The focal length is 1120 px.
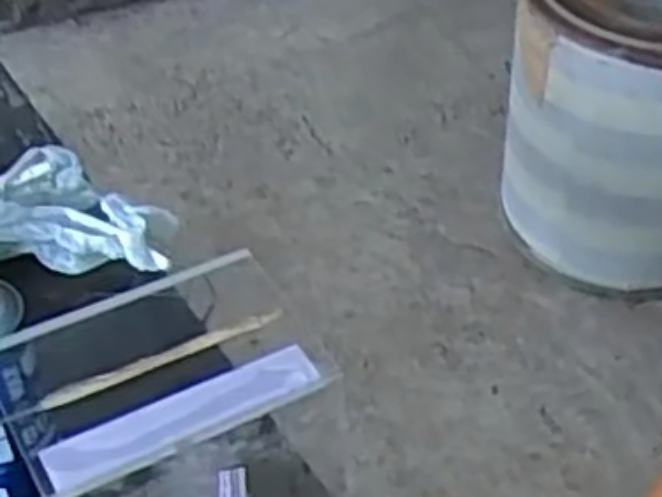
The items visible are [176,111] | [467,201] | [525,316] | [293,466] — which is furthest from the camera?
[176,111]

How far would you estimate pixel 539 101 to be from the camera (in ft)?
5.085

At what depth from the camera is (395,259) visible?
1.782 m

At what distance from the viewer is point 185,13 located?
90.24 inches

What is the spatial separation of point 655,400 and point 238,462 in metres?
1.113

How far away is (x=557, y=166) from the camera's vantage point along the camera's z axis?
1.609 metres

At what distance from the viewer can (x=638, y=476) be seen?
1.471 metres

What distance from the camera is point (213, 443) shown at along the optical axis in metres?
0.571

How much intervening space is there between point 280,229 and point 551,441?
22.86 inches

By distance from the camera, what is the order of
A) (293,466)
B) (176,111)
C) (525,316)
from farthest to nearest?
(176,111), (525,316), (293,466)

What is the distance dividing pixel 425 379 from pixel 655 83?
1.731ft

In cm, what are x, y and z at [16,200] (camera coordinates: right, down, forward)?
(-25.9, -4.0, 96.6)

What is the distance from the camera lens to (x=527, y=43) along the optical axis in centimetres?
155.7

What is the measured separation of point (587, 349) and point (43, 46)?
116.0cm

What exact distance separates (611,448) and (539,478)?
0.113 m

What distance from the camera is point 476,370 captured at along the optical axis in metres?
1.625

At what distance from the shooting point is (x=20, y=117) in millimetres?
1118

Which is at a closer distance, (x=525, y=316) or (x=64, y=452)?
(x=64, y=452)

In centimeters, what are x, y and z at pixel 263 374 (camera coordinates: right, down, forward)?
(-3.5, 6.6, 59.3)

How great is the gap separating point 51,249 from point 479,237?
97.3cm

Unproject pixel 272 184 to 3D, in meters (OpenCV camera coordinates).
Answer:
(-0.098, -0.108, 1.930)

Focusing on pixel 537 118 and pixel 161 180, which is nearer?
pixel 537 118

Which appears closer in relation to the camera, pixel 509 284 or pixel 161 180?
pixel 509 284
